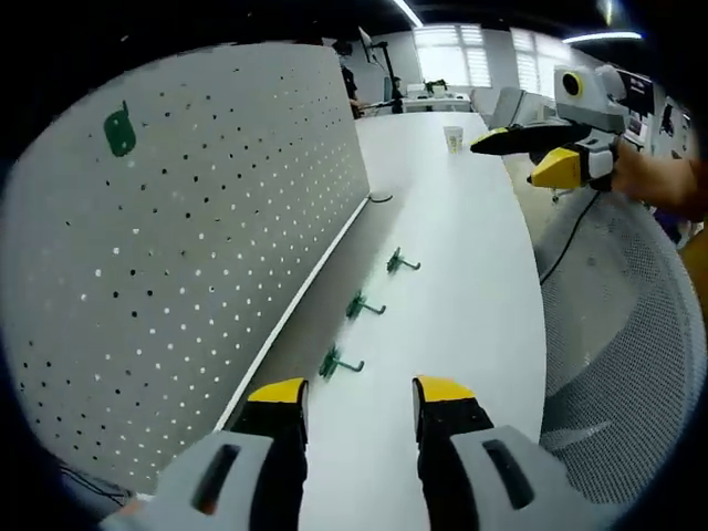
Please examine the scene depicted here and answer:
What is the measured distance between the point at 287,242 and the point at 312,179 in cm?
11.0

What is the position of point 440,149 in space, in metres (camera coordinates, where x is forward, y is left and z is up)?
(0.714, -0.291, 0.427)

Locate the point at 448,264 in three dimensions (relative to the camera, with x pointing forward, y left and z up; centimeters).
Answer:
(33.3, -13.5, 0.8)

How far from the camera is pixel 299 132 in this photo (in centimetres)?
29.0

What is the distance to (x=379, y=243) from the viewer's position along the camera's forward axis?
0.404m

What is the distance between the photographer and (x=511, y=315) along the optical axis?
247mm

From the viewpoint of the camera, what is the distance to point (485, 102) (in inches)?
140.98

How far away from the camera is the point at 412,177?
578mm

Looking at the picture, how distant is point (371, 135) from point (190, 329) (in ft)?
3.868

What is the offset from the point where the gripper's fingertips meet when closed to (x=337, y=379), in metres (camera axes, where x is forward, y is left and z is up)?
(0.122, 0.021, -0.075)

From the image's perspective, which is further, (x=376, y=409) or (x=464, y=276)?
(x=464, y=276)

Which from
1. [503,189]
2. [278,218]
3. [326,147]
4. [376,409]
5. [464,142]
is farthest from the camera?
[464,142]

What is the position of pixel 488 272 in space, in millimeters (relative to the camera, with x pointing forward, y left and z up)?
(304, -189, -3)

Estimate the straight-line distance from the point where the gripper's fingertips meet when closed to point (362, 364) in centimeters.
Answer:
14.0

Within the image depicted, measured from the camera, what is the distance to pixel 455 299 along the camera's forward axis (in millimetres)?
288

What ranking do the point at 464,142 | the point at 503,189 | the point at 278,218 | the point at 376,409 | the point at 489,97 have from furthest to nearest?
1. the point at 489,97
2. the point at 464,142
3. the point at 503,189
4. the point at 278,218
5. the point at 376,409

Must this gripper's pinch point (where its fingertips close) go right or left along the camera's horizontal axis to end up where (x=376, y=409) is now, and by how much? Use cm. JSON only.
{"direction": "right", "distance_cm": 2.1}

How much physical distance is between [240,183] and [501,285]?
1.166ft

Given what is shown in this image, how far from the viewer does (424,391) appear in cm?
8.9

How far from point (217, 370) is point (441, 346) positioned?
0.263 metres

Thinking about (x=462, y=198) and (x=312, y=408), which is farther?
(x=462, y=198)

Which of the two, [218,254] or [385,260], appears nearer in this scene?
[218,254]

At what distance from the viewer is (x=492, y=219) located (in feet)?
1.264

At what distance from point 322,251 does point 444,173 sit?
1.346ft

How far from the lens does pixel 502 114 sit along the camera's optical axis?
27.06 inches

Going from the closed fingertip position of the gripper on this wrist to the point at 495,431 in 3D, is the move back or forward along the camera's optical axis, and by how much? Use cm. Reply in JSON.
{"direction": "back", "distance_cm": 7.2}

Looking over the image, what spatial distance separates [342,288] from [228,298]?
0.554ft
